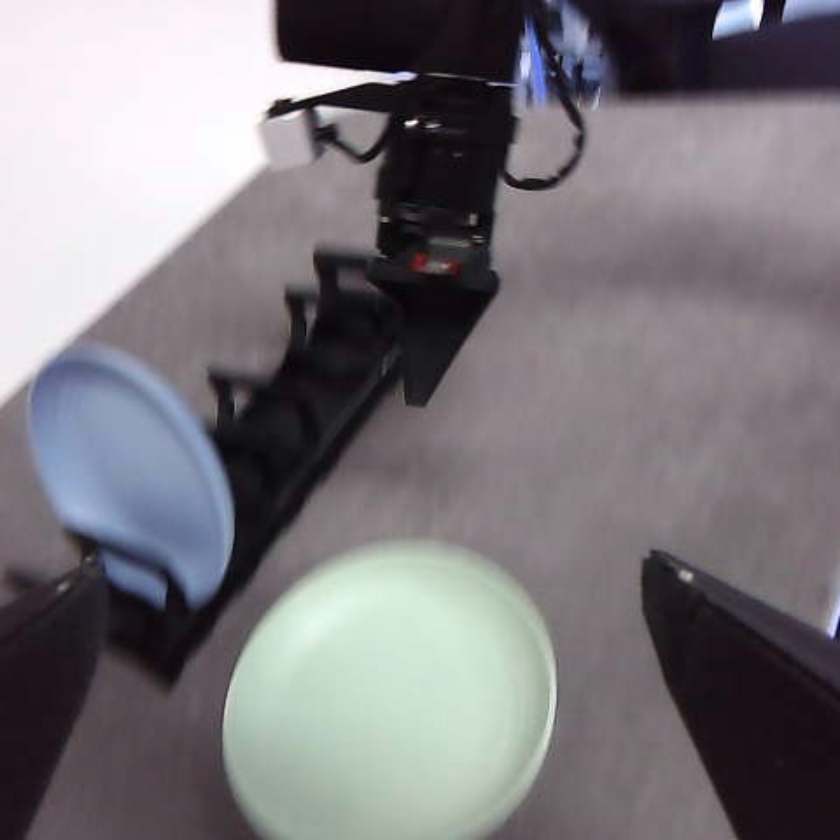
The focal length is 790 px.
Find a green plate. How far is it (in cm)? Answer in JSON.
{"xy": [389, 709], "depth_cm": 48.2}
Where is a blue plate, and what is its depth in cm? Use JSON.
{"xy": [132, 476], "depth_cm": 57.5}
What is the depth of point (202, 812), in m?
0.474
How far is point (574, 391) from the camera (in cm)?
62.8
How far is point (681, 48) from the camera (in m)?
1.424
